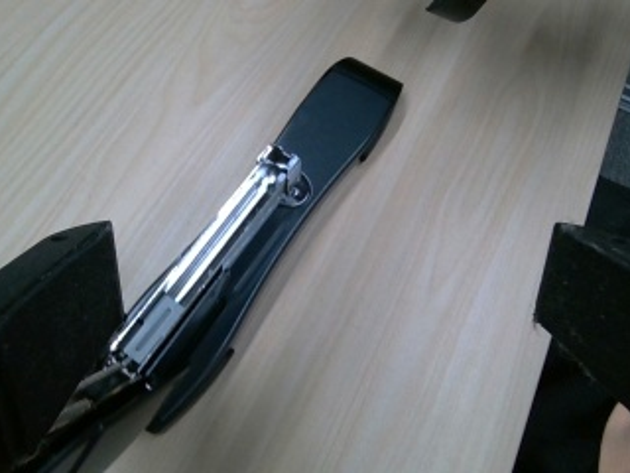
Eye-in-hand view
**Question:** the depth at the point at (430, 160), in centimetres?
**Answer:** 26.1 cm.

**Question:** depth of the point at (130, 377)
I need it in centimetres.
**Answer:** 16.3 cm.

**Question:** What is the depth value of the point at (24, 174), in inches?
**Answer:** 9.5 in.

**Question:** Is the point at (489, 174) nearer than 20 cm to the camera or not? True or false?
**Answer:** False.

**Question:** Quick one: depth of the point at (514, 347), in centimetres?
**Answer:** 22.3 cm.

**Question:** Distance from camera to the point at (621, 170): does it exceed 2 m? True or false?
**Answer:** False.

